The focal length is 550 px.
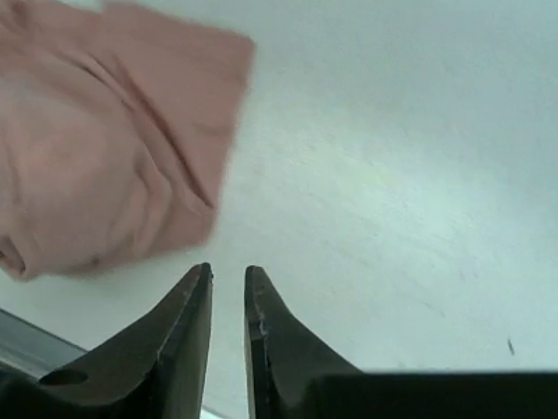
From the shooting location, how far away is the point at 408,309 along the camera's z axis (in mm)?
464

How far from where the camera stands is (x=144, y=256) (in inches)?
17.40

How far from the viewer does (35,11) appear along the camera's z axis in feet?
1.549

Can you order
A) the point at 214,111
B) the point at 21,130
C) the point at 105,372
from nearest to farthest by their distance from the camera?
the point at 105,372, the point at 21,130, the point at 214,111

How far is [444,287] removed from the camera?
1.522ft

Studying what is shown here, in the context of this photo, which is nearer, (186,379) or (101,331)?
(186,379)

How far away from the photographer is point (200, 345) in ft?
0.424

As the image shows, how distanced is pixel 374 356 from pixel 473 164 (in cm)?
18.2

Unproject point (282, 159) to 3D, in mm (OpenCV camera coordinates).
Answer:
(2, -42, 473)

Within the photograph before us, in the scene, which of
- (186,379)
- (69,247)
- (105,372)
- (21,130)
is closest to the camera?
(105,372)

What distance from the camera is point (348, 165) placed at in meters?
0.471

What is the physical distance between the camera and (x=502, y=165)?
1.533ft

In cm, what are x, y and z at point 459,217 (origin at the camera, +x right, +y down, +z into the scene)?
(15.1, 0.7, 46.6)

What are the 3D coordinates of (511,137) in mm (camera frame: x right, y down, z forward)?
(194, -60, 468)

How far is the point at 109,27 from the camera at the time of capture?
1.579 ft

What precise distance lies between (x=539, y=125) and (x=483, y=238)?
0.105 meters

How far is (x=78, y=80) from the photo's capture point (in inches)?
18.71

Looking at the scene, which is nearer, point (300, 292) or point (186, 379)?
point (186, 379)

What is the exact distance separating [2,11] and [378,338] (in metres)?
0.437

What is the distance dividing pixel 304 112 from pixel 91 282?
23.9cm

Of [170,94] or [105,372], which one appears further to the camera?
[170,94]

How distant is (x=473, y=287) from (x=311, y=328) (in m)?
0.140

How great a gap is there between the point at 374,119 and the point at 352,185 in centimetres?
5.9
